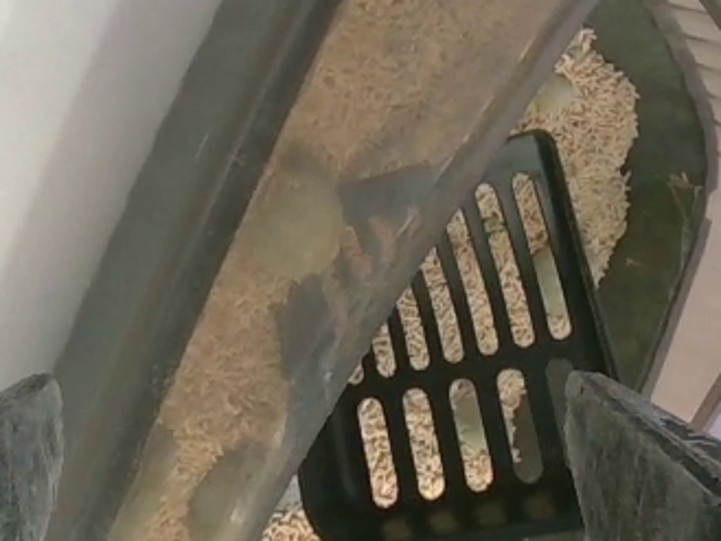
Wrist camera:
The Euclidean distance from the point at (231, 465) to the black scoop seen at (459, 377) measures 9.5 centimetres.
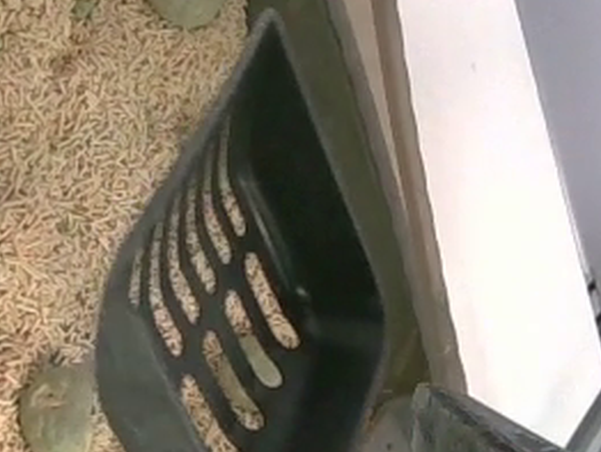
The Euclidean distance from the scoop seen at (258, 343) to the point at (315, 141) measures 5.9 centimetres.
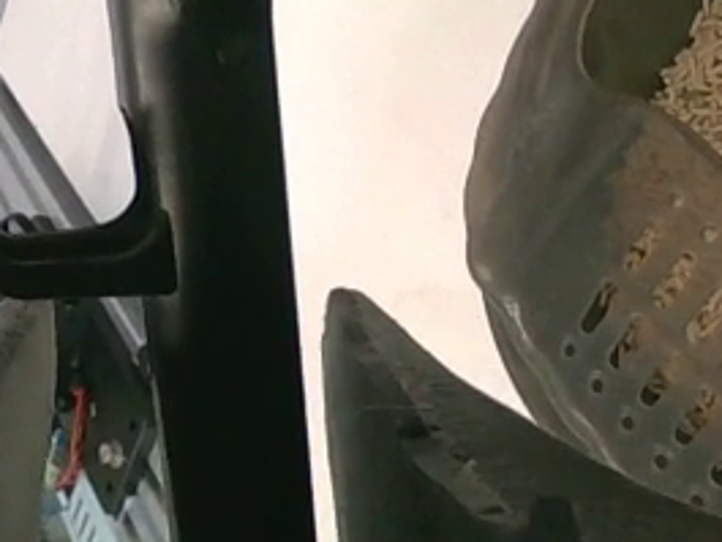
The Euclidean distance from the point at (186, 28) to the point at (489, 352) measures 26.0 centimetres.
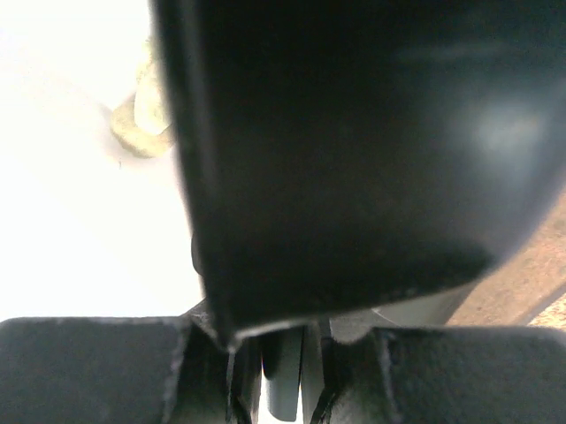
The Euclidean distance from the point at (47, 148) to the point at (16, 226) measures 4.6 centimetres.
